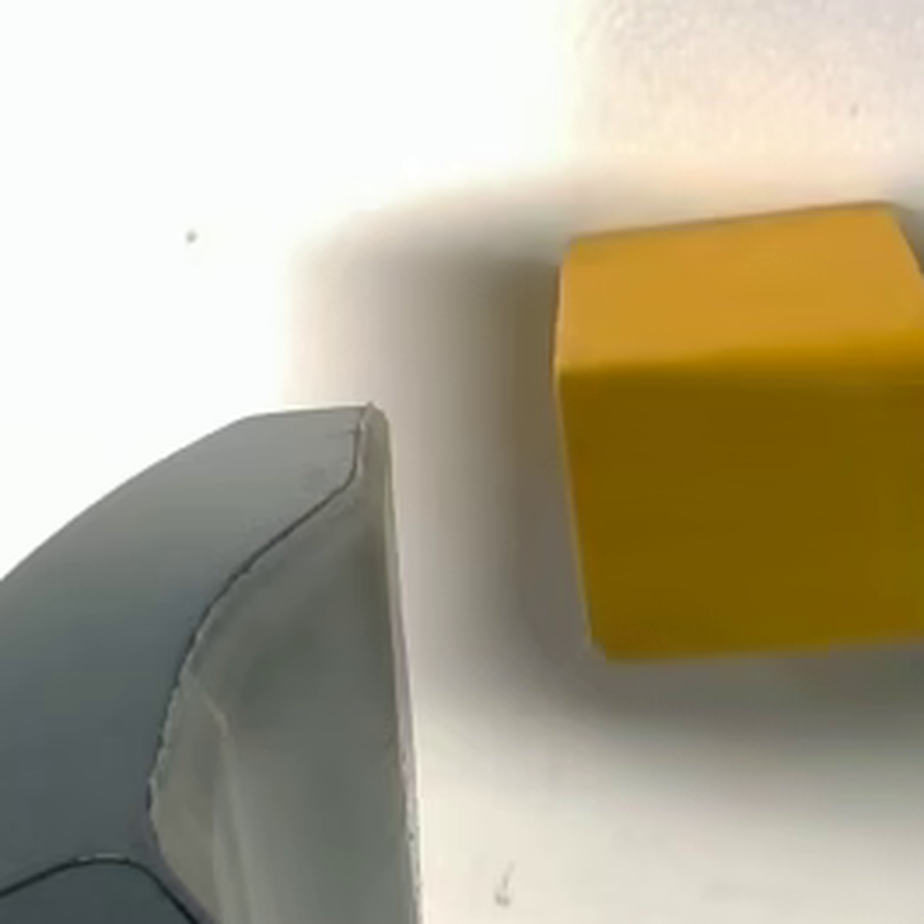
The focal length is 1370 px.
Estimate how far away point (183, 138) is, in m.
0.18
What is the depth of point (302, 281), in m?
0.19
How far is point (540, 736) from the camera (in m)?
0.23
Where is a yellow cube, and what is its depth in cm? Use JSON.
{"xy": [750, 369], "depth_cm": 14.3}
